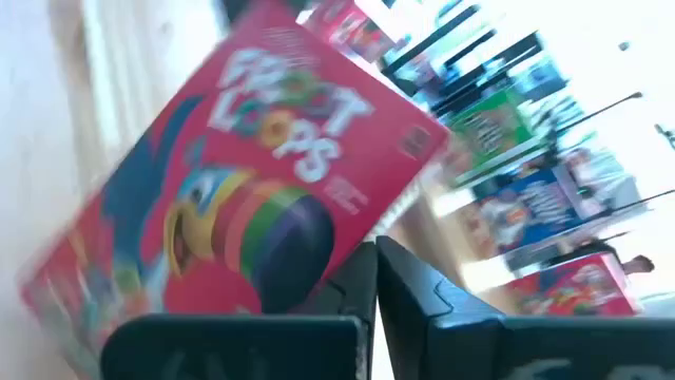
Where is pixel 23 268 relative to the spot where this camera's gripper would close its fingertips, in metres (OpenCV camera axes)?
(-0.127, 0.010, 0.014)

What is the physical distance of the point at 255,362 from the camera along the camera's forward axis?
0.036 metres

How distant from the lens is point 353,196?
0.299ft

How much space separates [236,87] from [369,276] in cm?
6.5

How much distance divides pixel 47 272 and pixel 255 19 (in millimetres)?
107

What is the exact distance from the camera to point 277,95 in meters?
0.096

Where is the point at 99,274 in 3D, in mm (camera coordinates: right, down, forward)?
(-77, 26, 106)

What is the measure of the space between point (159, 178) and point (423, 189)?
30.7 centimetres

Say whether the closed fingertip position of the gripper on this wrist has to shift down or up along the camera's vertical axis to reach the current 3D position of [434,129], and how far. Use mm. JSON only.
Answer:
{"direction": "up", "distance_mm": 35}

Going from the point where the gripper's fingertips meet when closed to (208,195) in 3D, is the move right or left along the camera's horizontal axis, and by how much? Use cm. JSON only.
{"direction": "left", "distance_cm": 5.0}

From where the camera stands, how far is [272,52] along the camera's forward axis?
0.319 feet

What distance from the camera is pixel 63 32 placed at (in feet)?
0.584

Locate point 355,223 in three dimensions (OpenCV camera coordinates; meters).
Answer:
(0.003, 0.008, 0.090)

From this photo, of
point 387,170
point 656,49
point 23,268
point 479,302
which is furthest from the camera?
point 656,49

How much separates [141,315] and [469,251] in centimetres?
36.5

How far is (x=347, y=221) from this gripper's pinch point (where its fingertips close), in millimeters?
23

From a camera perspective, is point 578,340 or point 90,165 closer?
point 578,340

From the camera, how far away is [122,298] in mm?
104

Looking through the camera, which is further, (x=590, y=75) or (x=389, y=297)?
(x=590, y=75)

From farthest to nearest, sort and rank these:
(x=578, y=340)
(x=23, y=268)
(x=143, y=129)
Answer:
(x=143, y=129) → (x=23, y=268) → (x=578, y=340)

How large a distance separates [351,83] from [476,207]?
378mm

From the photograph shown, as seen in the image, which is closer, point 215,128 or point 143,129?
point 215,128

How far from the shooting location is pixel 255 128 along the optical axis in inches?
3.79

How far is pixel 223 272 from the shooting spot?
0.096 m

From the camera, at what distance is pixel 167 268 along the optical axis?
10.0cm

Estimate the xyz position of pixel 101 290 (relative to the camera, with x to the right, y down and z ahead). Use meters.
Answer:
(-0.076, 0.031, 0.106)

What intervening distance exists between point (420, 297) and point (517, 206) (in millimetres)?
390
